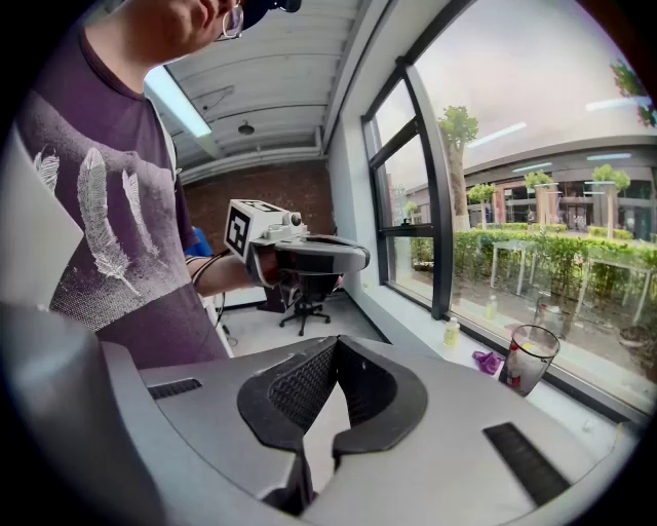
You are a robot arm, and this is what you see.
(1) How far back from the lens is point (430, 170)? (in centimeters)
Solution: 75.5 centimeters
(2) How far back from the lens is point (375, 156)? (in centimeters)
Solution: 128.1 centimeters
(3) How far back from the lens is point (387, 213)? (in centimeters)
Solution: 145.5 centimeters
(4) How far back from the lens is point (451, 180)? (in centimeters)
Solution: 75.2 centimeters
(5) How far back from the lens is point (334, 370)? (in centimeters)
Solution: 9.3 centimeters
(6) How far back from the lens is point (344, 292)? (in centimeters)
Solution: 238.0 centimeters
